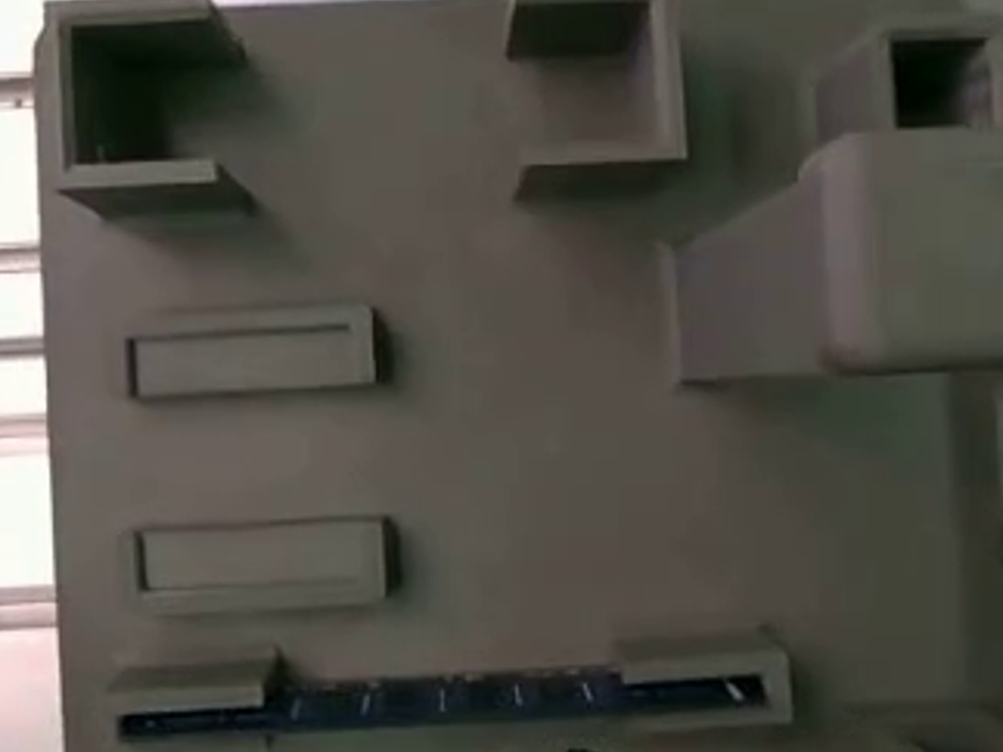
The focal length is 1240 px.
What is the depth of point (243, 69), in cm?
28.2
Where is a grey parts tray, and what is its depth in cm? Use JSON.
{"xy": [411, 523], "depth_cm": 28.0}
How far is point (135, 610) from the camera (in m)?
0.266
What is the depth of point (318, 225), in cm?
28.1
